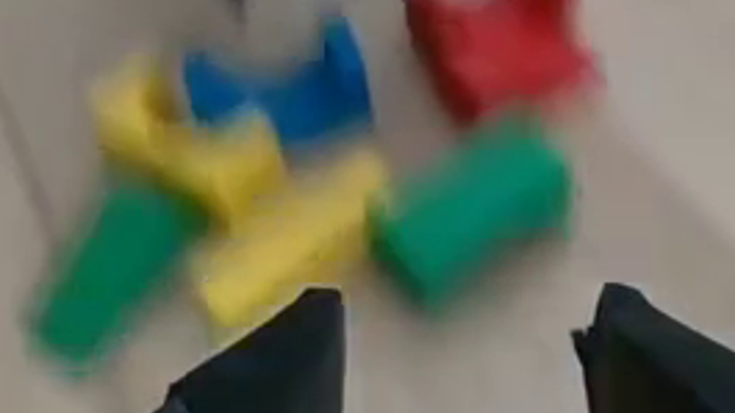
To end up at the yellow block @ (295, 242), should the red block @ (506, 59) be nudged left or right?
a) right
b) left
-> b)
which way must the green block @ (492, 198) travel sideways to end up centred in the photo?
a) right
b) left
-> b)
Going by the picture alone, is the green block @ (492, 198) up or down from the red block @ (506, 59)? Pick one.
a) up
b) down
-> b)
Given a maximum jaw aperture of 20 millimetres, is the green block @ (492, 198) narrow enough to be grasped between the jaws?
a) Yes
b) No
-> b)
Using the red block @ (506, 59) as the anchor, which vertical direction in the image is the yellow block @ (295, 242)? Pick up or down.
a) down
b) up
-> a)
